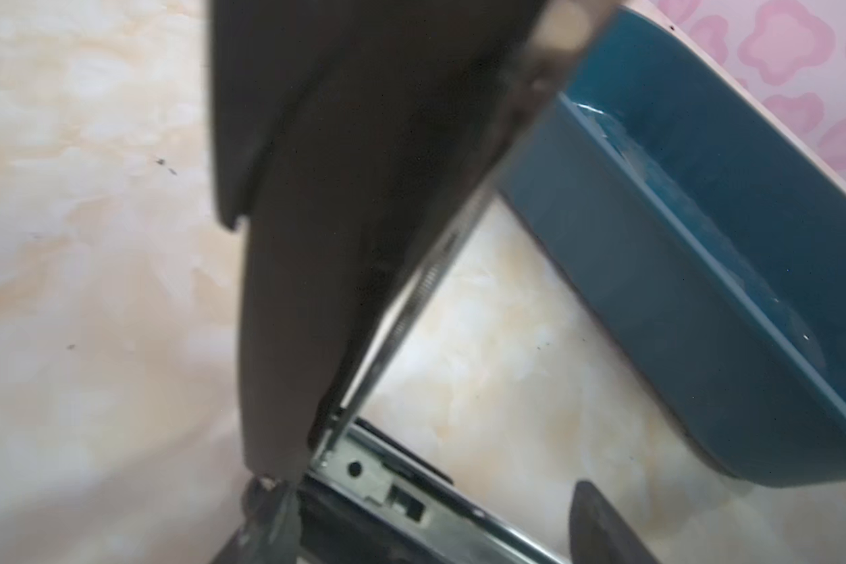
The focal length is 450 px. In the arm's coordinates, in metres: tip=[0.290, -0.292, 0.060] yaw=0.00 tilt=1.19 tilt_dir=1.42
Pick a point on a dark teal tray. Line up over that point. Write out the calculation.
Dark teal tray: pixel (670, 229)
Going straight down, the gripper lands at: (390, 531)
Offset right in the image: about 0.088 m
Offset up in the image: about 0.087 m
Image right, in the arm's axes = (cos(yaw), sin(yaw)) = (cos(0.00), sin(0.00)) = (1.000, 0.000)
Image up, in the arm's axes = (-sin(yaw), cos(yaw)) = (0.000, 1.000)
Move = offset right * image right + offset up * image up = 0.088 * (1.000, 0.000) + 0.087 * (0.000, 1.000) = (0.088, 0.087) m
Goal = tip + move = (0.290, -0.292) + (0.088, 0.087) = (0.378, -0.205) m
Distance to move = sqrt(0.088^2 + 0.087^2) = 0.124 m
Lined up to begin with (within 0.02 m)? 0.124 >= 0.02, so no
